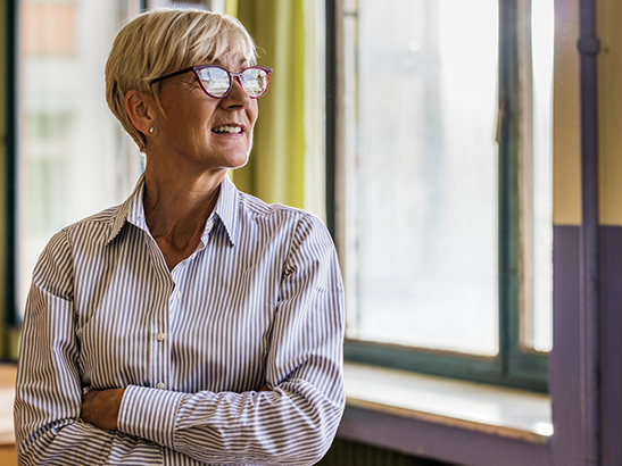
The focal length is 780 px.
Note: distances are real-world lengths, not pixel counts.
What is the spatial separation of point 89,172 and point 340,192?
197 centimetres

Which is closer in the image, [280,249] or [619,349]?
[280,249]

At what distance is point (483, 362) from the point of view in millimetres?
2467

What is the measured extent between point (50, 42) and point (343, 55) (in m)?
2.31

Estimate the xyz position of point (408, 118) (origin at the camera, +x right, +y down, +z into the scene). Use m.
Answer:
(0.35, -0.41, 2.79)

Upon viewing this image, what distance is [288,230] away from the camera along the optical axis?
138 cm

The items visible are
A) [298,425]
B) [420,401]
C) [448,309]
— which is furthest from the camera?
[448,309]

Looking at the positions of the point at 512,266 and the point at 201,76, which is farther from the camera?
the point at 512,266

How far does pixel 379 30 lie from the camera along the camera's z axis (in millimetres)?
2854

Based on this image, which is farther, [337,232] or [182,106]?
[337,232]

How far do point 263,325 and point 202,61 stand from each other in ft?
1.55

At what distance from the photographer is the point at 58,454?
131 centimetres

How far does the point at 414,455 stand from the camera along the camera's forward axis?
2256mm

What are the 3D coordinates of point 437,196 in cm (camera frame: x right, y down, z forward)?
(44, -13, 270)

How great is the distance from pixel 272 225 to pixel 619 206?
85cm

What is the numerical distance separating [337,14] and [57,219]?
2350 mm

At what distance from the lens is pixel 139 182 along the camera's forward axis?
1.49 metres

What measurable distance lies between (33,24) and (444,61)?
2.86 meters

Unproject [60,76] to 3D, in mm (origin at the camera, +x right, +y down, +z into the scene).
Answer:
(-1414, -884, 4419)

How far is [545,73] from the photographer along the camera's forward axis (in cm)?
218

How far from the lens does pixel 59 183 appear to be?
4454mm

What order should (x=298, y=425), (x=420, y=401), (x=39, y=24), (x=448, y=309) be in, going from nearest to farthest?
(x=298, y=425) < (x=420, y=401) < (x=448, y=309) < (x=39, y=24)

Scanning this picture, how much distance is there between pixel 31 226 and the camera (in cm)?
457
